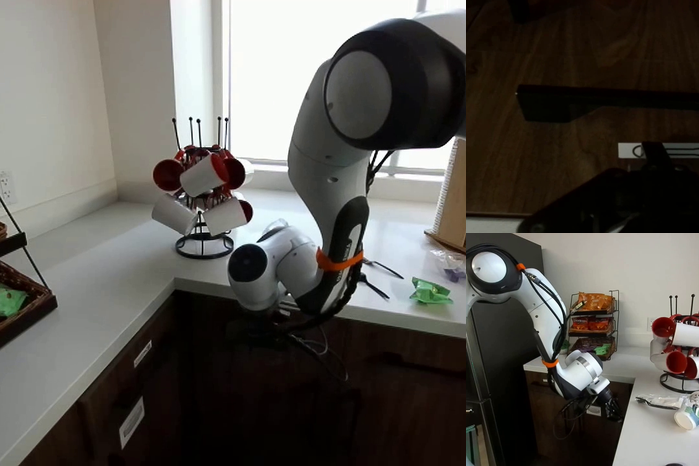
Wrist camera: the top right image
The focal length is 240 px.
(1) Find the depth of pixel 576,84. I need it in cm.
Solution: 25.6 centimeters
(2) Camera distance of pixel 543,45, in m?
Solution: 0.298 meters
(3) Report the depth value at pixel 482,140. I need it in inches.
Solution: 8.6 inches
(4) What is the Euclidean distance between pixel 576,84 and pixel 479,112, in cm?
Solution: 9.6 centimeters
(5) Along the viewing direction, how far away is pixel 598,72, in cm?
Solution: 26.4 centimeters
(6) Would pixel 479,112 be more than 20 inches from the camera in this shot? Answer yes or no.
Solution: no
